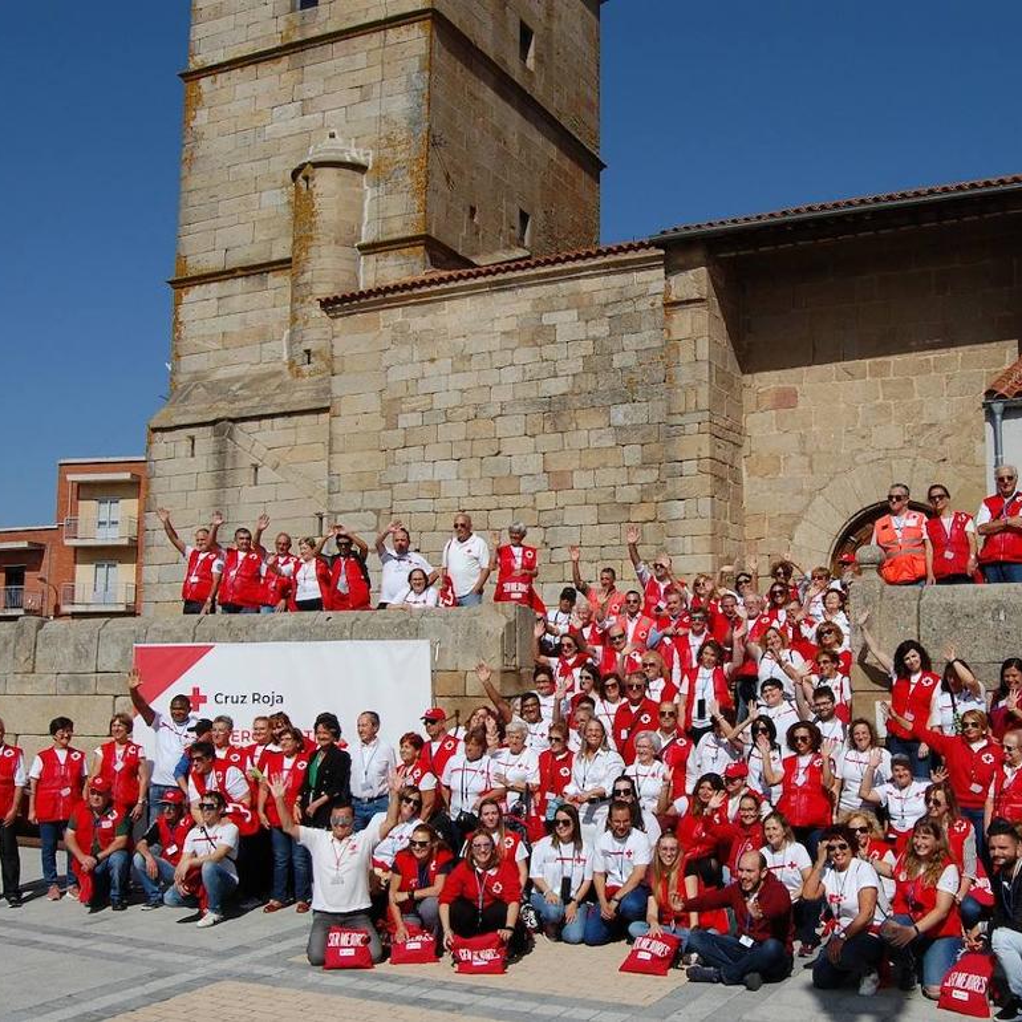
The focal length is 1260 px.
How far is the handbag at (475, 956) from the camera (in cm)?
755.9
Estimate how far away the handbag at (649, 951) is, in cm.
746.9
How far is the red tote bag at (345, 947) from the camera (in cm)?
775.4
